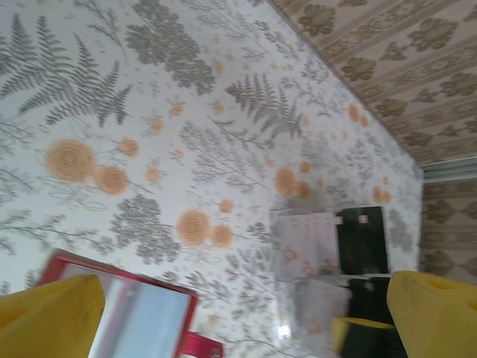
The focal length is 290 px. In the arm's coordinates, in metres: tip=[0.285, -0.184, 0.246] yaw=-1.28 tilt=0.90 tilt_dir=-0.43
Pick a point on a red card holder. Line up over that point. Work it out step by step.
Red card holder: at (192, 344)
Spot straight below the gripper: (87, 253)
Error right in the image: about 0.113 m
Error up in the image: about -0.106 m
Image right, in the arm's axes = (cos(yaw), sin(yaw)) = (cos(-1.28), sin(-1.28)) = (0.287, -0.958)
Image up, in the arm's axes = (-sin(yaw), cos(yaw)) = (0.958, 0.287)
Move = error right * image right + error up * image up = 0.113 * (0.287, -0.958) + (-0.106) * (0.958, 0.287) = (-0.069, -0.139) m
New position = tip + move = (0.285, -0.184) + (-0.069, -0.139) = (0.216, -0.323) m
Distance to move = sqrt((-0.069)^2 + (-0.139)^2) = 0.155 m
Lined up before moving (within 0.02 m)? 0.155 >= 0.02, so no
